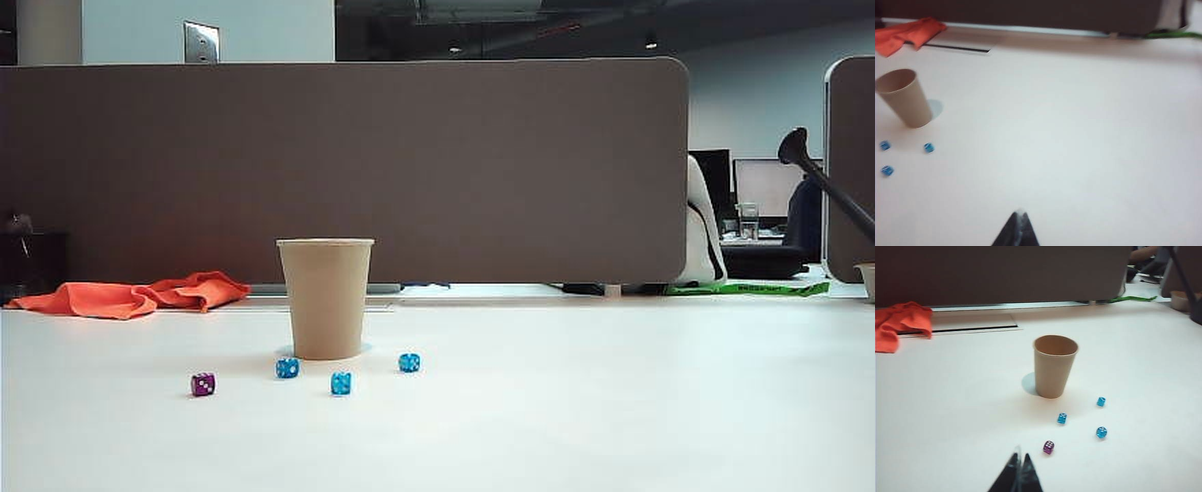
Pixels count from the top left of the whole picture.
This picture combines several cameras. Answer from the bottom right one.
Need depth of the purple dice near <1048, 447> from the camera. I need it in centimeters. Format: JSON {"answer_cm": 30.9}
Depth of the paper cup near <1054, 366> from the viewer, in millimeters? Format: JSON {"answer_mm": 362}
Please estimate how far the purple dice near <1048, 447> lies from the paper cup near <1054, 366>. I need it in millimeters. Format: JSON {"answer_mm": 121}
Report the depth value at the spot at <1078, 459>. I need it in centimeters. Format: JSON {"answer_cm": 31.3}
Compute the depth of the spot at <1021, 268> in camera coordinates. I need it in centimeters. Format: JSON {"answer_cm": 66.8}
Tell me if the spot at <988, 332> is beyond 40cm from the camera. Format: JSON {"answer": true}
